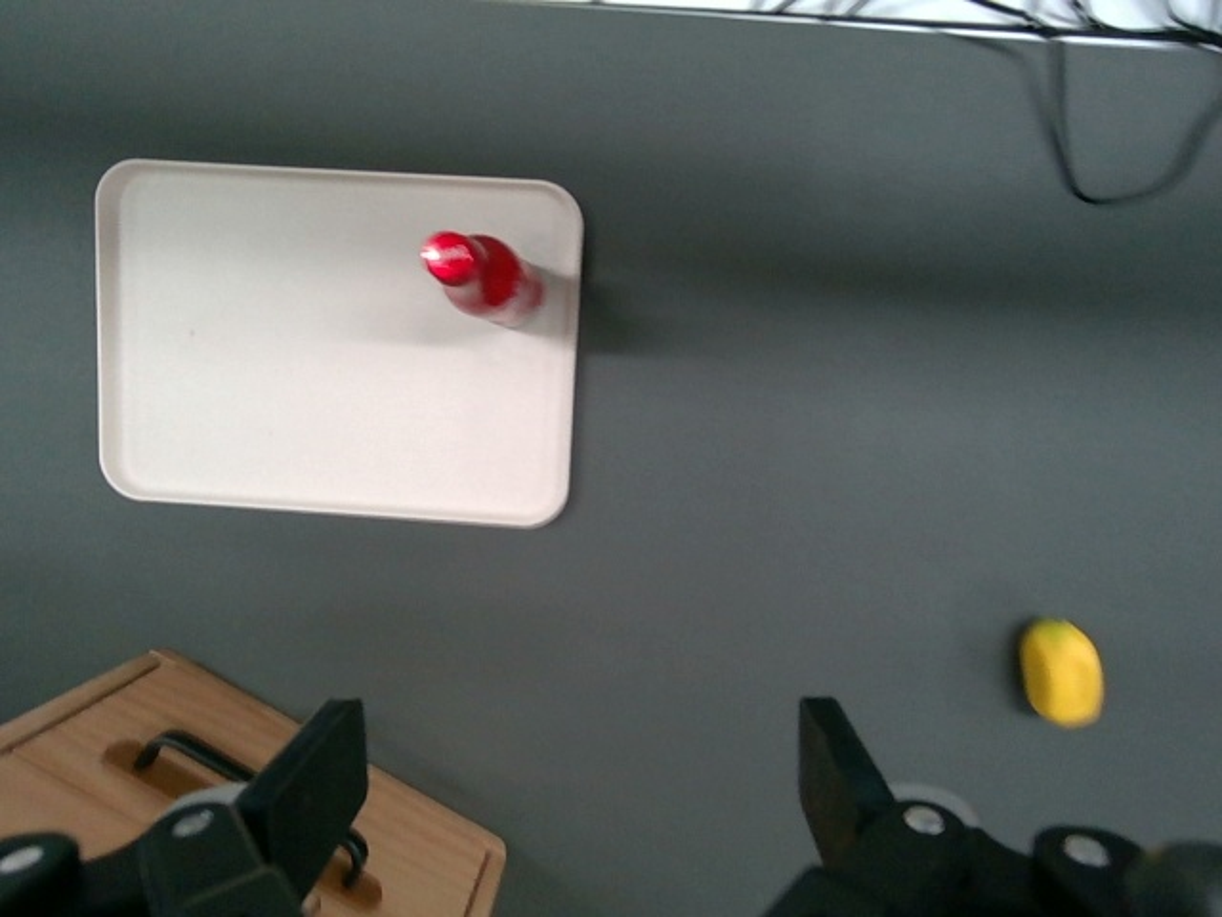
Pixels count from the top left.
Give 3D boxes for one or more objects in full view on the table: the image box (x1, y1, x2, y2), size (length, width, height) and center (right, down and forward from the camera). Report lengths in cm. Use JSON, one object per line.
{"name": "yellow lemon", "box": [1020, 619, 1104, 728], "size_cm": [7.6, 4.8, 4.4], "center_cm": [34.6, 16.4, 56.7]}

